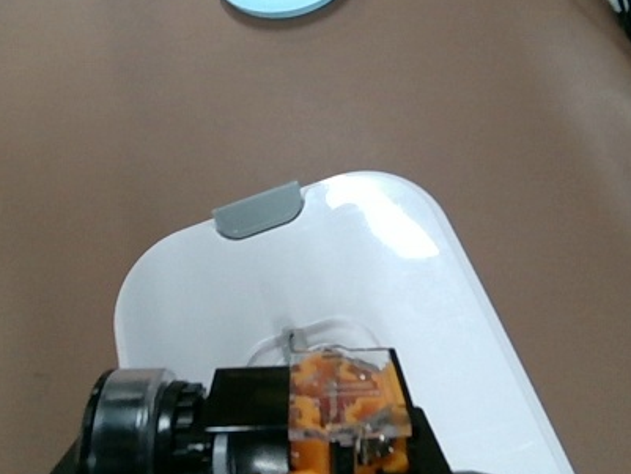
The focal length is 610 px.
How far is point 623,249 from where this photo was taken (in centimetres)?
54.6

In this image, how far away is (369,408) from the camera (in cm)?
12.6

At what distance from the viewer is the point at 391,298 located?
395 millimetres

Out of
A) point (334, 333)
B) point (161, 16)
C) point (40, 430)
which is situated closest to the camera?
point (334, 333)

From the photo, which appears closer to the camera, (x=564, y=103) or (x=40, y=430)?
(x=40, y=430)

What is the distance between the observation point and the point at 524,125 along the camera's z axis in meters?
0.62

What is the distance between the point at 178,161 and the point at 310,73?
17.9 centimetres

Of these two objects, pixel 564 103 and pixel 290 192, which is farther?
pixel 564 103

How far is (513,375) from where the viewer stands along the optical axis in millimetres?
363

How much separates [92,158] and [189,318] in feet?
1.13

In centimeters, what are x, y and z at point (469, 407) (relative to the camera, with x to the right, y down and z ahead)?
(8.9, 9.8, 36.0)

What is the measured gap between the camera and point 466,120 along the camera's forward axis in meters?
0.63

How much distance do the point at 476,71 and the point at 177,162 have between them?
33.8cm

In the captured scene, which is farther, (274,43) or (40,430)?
(274,43)

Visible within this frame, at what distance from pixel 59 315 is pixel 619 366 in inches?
19.97

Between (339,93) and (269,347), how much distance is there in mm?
361

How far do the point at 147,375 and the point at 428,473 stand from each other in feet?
0.21

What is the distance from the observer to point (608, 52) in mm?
642

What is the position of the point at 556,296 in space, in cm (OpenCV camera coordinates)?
(20.9, 5.2, 53.7)

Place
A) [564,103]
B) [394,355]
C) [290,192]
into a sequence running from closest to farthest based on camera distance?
1. [394,355]
2. [290,192]
3. [564,103]

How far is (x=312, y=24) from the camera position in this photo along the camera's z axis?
2.350 feet

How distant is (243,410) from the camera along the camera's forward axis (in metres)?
0.12

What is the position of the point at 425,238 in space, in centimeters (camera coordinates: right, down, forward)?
(7.3, 0.1, 40.9)
